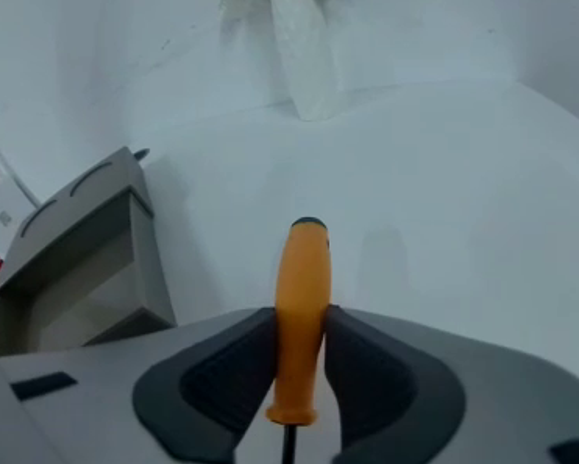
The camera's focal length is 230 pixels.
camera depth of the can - not in this picture
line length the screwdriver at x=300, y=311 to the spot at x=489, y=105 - 14.7 inches
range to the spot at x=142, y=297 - 5.3 inches
